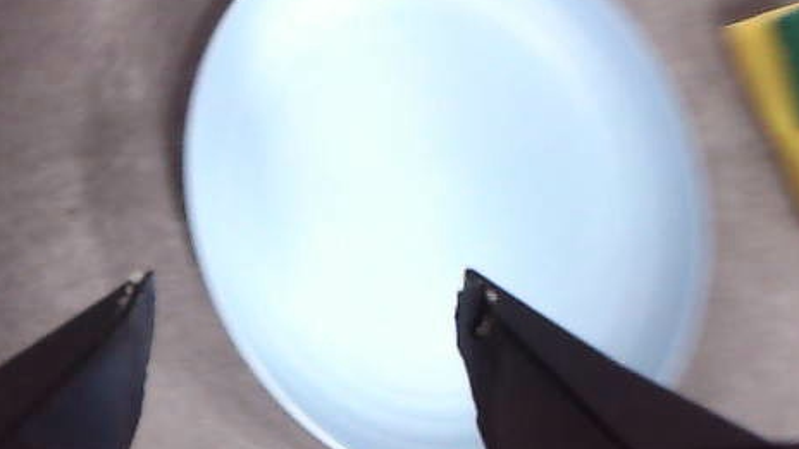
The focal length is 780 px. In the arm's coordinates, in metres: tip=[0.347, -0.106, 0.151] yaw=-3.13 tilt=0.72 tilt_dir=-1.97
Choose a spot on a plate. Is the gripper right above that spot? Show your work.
Plate: at (426, 100)
Where the gripper would land: (168, 352)
Gap right in the picture ≈ 0.092 m
Gap up in the picture ≈ 0.092 m
Picture right, in the arm's axes = (cos(yaw), sin(yaw)) = (cos(-3.13), sin(-3.13)) = (-1.000, -0.012)
Picture up, in the arm's axes = (-sin(yaw), cos(yaw)) = (0.012, -1.000)
Move = gap right * picture right + gap up * picture up = 0.092 * (-1.000, -0.012) + 0.092 * (0.012, -1.000) = (-0.091, -0.093) m
Goal = tip + move = (0.347, -0.106) + (-0.091, -0.093) = (0.256, -0.199) m
Distance to move = sqrt((-0.091)^2 + (-0.093)^2) = 0.130 m
Lined up (within 0.02 m)? 0.130 >= 0.02, so no
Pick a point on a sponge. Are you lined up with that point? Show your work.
Sponge: at (789, 49)
Where the gripper would land: (168, 352)
Gap right in the picture ≈ 0.262 m
Gap up in the picture ≈ 0.128 m
Picture right, in the arm's axes = (cos(yaw), sin(yaw)) = (cos(-3.13), sin(-3.13)) = (-1.000, -0.012)
Picture up, in the arm's axes = (-sin(yaw), cos(yaw)) = (0.012, -1.000)
Move = gap right * picture right + gap up * picture up = 0.262 * (-1.000, -0.012) + 0.128 * (0.012, -1.000) = (-0.260, -0.131) m
Goal = tip + move = (0.347, -0.106) + (-0.260, -0.131) = (0.087, -0.237) m
Distance to move = sqrt((-0.260)^2 + (-0.131)^2) = 0.291 m
Lined up (within 0.02 m)? 0.291 >= 0.02, so no
